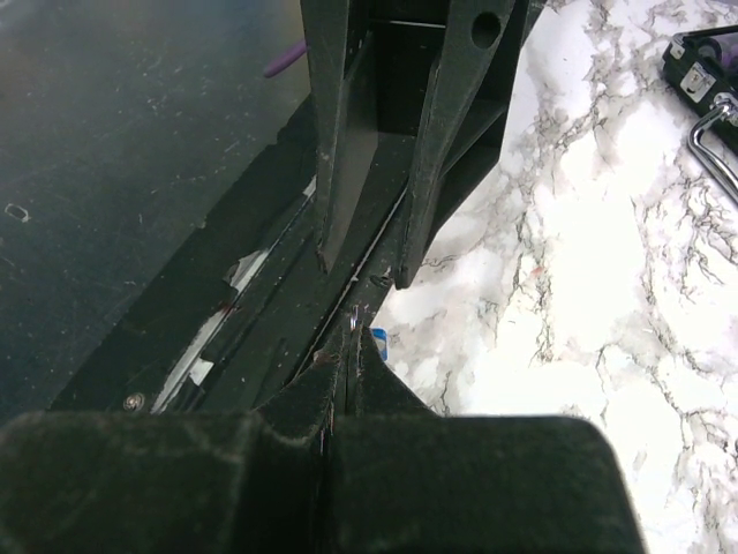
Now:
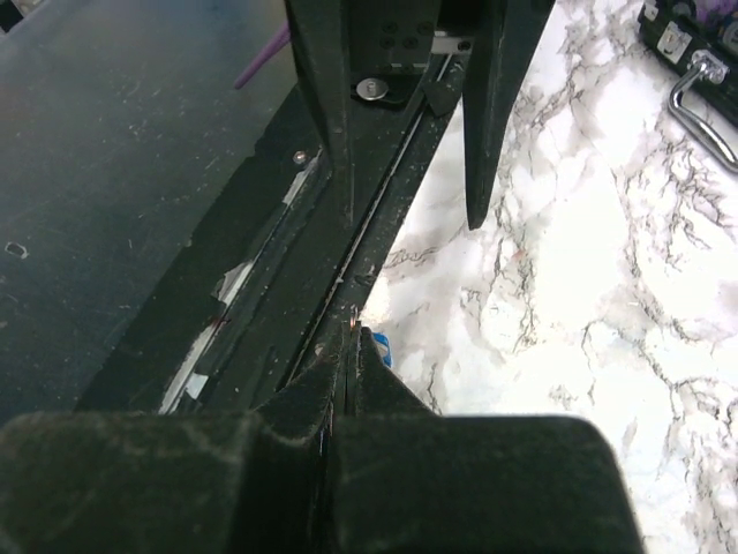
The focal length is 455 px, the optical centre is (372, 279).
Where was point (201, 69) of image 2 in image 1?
[226, 52]
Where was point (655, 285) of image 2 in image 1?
[669, 314]
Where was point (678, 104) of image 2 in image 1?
[697, 141]
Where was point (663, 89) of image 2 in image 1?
[683, 126]
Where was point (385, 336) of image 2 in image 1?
[400, 339]
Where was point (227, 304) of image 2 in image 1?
[239, 290]
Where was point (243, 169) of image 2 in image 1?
[264, 156]
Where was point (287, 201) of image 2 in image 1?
[308, 193]
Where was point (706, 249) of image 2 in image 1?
[719, 284]
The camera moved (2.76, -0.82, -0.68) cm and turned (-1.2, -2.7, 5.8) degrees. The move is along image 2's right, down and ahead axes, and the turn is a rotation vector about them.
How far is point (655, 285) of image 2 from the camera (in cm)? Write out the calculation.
Same point in image 1: (669, 314)
Lens distortion: small
Corrected for the turn = (669, 314) rotated by (1.2, 2.7, -5.8) degrees = (702, 273)
Disparity in x = 702 - 655 = 47 px
Pixels from centre = 702 - 372 = 330 px
Depth = (focal length * move right - pixels from centre * move ahead) / disparity = (455 * 2.76 - 330 * (-0.68)) / 47 = (1255.8 - (-224.4)) / 47 = 1480.2 / 47 = 31.5 cm
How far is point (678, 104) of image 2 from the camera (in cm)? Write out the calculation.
Same point in image 1: (697, 141)
Lens distortion: small
Corrected for the turn = (697, 141) rotated by (1.2, 2.7, -5.8) degrees = (716, 91)
Disparity in x = 716 - 678 = 38 px
Pixels from centre = 716 - 372 = 344 px
Depth = (focal length * move right - pixels from centre * move ahead) / disparity = (455 * 2.76 - 344 * (-0.68)) / 38 = (1255.8 - (-233.92)) / 38 = 1489.72 / 38 = 39.2 cm
